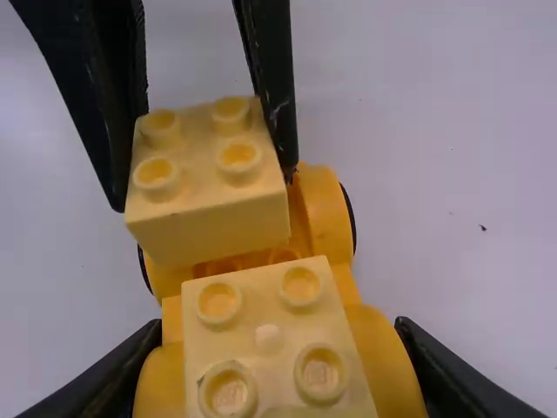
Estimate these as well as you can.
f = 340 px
How wide is the loose-end yellow block, so I know how far to open the claw? -> Approx. 3.1 cm.
